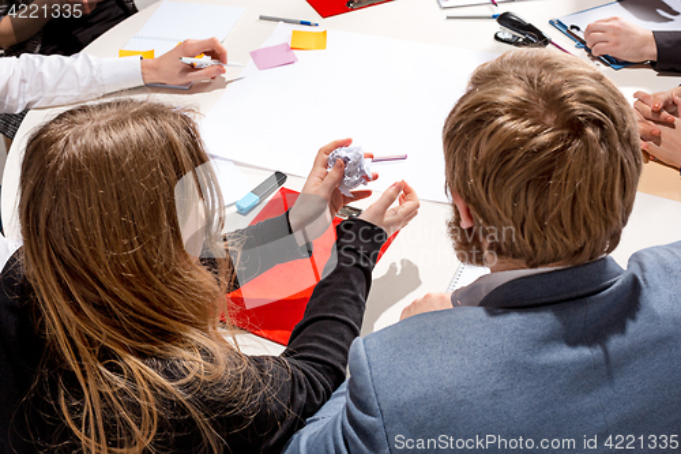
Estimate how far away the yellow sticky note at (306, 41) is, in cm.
145.5
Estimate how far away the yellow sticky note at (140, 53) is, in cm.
146.0
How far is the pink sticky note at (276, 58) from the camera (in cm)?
141.5
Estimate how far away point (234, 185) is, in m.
1.131
